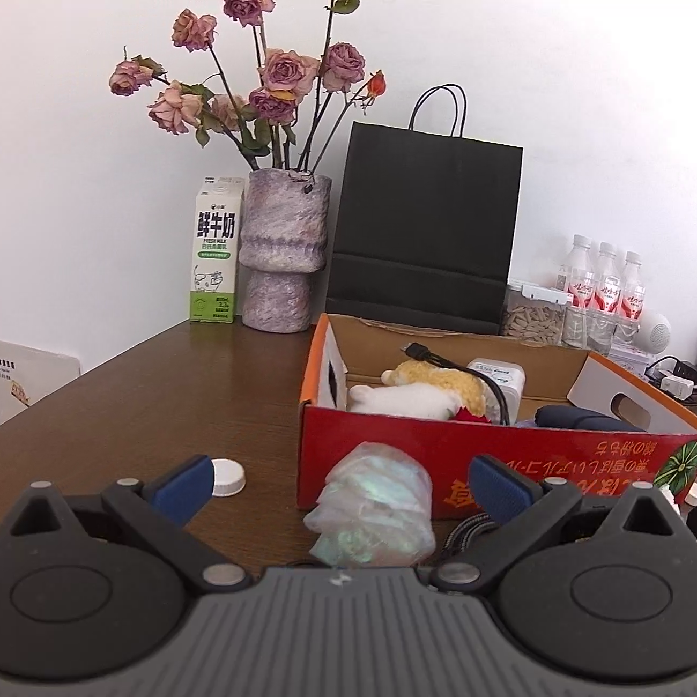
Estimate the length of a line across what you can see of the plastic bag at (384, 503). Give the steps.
Actual size ≈ 5.2 cm
Endpoints: (317, 505), (431, 503)
Size in the image = sqrt((431 - 317)^2 + (505 - 503)^2) = 114 px
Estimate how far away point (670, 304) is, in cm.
60.9
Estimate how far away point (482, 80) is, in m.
0.542
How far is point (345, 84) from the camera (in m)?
0.436
